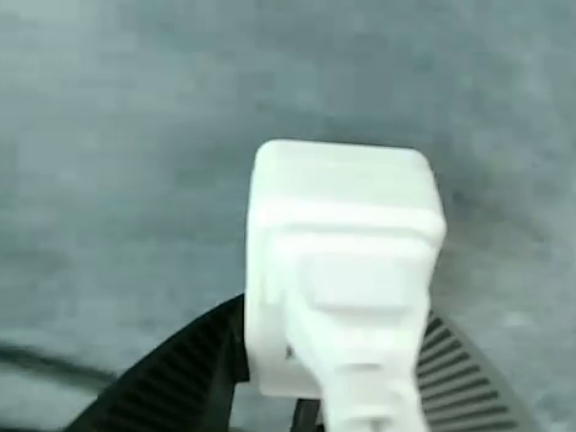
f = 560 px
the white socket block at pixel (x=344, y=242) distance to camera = 9.2 centimetres.
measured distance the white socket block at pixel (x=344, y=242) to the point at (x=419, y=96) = 3.5 centimetres.
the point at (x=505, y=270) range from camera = 12.9 centimetres.
